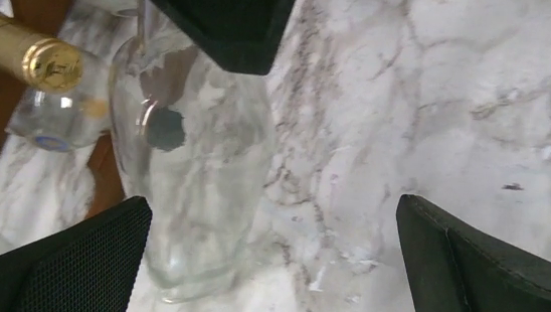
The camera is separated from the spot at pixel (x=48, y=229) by 41.8cm.
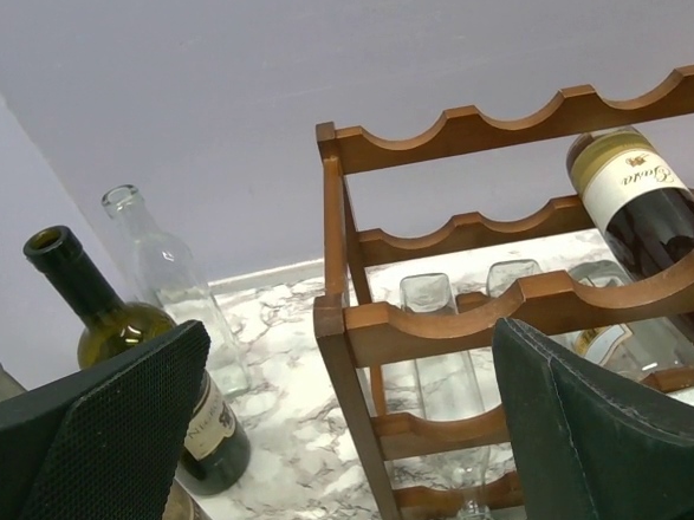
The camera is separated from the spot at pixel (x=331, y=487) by 47.0cm.
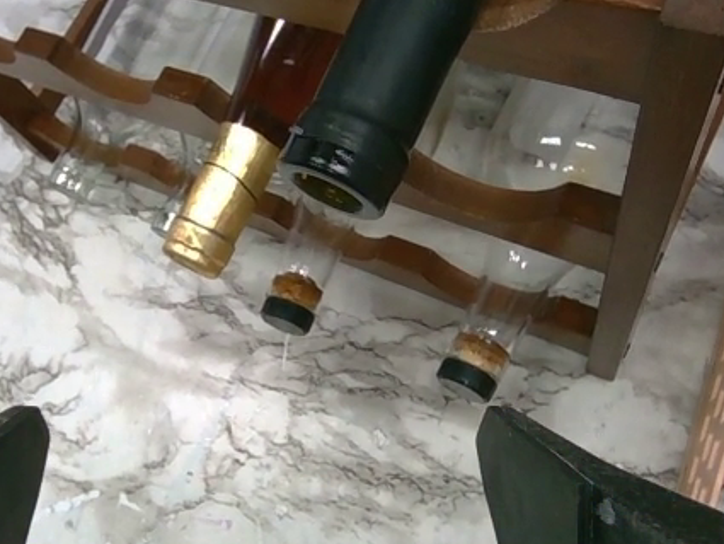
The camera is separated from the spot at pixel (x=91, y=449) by 44.3cm.
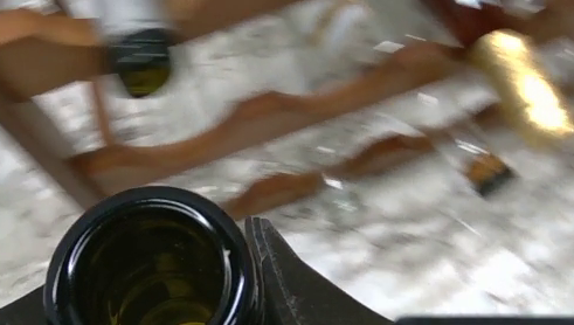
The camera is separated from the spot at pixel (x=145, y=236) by 10.3cm.
